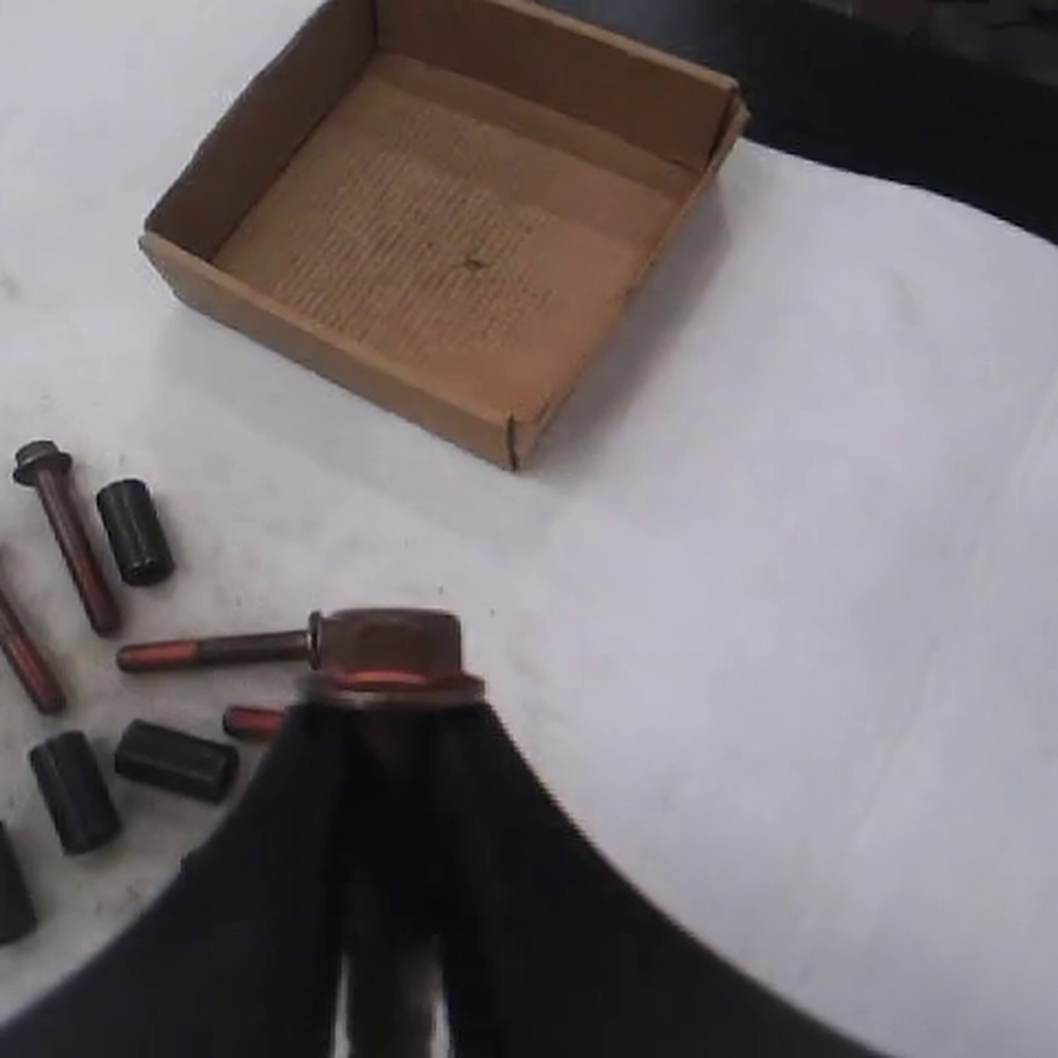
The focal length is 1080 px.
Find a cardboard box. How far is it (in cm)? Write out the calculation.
Position in the image: (430, 203)
Edge pixels: (270, 66), (624, 301)
Size in pixels = √((624 − 270)² + (301 − 66)²) = 425 px
Real size ≈ 15.7 cm
Distance = focal length × real size / size in pixels = 1080 × 15.7 / 425 = 39.9 cm
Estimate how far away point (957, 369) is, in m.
0.366
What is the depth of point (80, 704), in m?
0.352
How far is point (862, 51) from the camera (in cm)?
42.7
